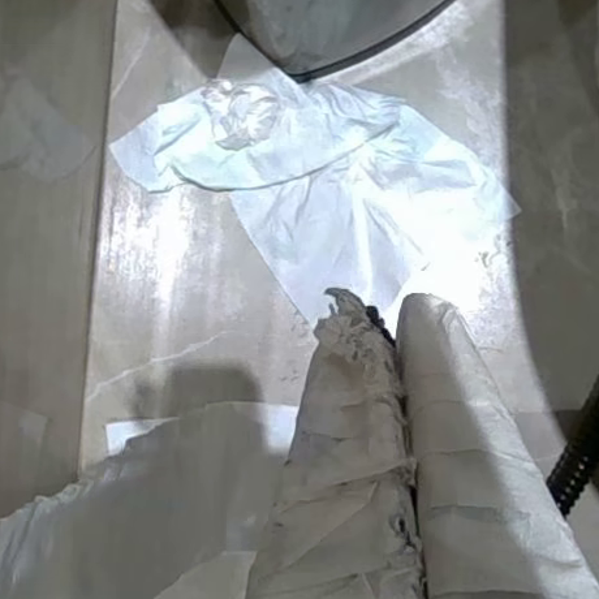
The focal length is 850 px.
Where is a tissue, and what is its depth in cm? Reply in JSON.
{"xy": [323, 177], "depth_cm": 54.7}
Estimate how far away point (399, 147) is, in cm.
54.5
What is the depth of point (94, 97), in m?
0.524
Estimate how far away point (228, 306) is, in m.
0.553
